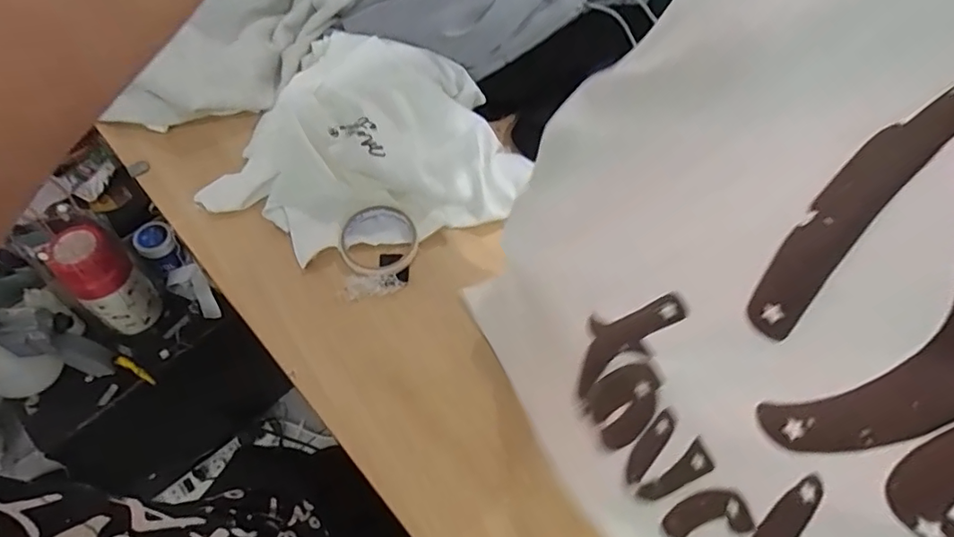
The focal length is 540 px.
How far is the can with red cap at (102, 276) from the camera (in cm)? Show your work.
Endpoints: (58, 229), (149, 328)
Actual size: about 21.5 cm
Size in the image = sqrt((149 - 58)^2 + (328 - 229)^2) = 134 px
Distance = focal length * actual size / size in the image = 540 * 21.5 / 134 = 86.6 cm
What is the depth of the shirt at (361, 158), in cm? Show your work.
Endpoints: (461, 65), (302, 267)
Actual size: about 30.2 cm
Size in the image = sqrt((461 - 302)^2 + (267 - 65)^2) = 257 px
Distance = focal length * actual size / size in the image = 540 * 30.2 / 257 = 63.5 cm
